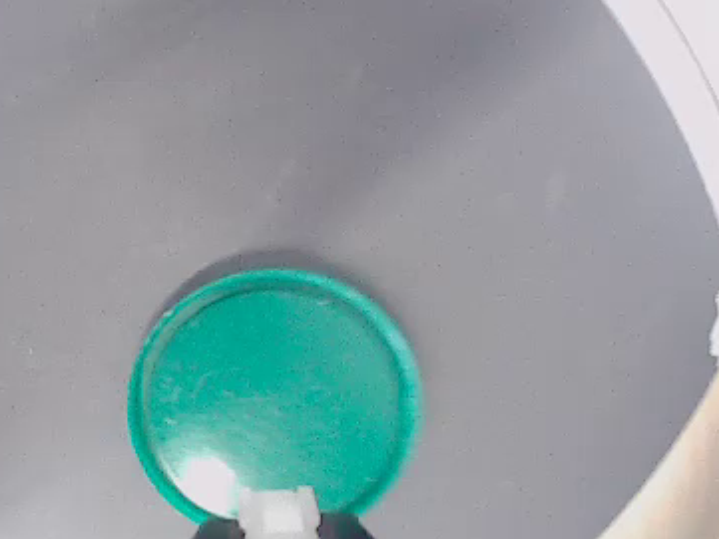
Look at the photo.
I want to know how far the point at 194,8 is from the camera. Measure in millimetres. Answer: It's about 156 millimetres away.
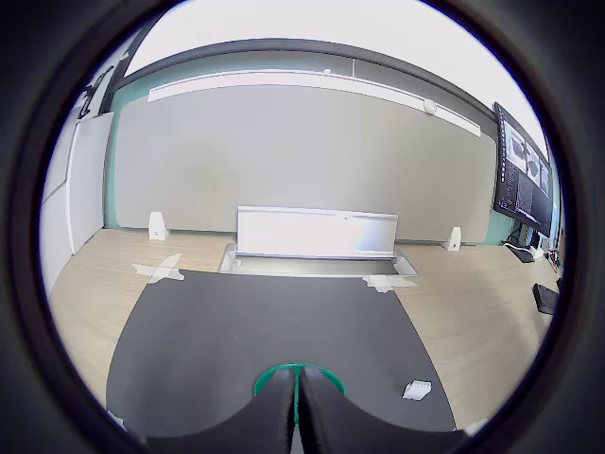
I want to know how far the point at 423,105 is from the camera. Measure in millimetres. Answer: It's about 426 millimetres away.
